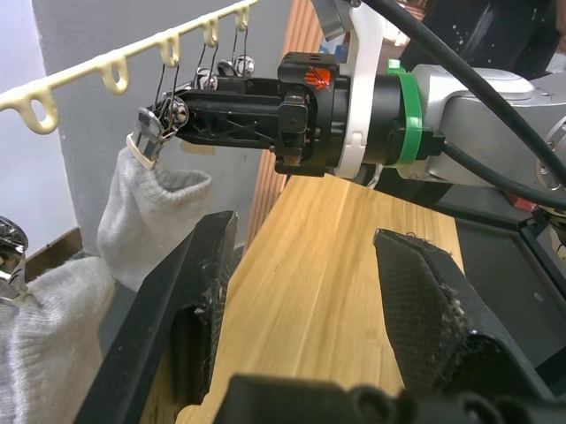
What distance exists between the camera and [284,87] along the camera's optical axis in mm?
160

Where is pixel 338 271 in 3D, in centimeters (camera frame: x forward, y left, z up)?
(45.9, -7.4, -8.0)

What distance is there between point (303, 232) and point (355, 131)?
0.37 meters

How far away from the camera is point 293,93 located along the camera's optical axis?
15.5 centimetres

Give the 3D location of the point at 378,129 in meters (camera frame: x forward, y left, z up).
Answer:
(0.164, -0.046, 0.039)

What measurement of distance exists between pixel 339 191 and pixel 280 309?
277 mm

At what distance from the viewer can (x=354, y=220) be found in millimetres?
548

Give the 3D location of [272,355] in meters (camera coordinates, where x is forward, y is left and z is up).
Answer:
(0.358, 0.010, -0.149)

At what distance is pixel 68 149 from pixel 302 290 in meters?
0.74

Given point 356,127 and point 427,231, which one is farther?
point 427,231

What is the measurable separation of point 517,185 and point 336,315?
28.2cm

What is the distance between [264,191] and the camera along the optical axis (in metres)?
0.63

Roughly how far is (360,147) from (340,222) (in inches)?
15.16

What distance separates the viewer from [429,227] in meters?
0.54

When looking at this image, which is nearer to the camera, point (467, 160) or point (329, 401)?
point (329, 401)

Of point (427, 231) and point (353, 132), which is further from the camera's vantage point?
point (427, 231)

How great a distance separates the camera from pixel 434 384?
6.7 centimetres

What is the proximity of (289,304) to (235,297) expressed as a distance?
6.4 centimetres

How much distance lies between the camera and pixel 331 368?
0.35m

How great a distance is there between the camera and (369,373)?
34.8cm

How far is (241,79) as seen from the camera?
184mm

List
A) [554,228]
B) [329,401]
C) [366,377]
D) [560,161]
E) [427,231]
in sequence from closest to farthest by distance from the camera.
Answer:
[329,401]
[560,161]
[554,228]
[366,377]
[427,231]

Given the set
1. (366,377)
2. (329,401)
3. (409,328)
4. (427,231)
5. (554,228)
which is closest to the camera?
(329,401)
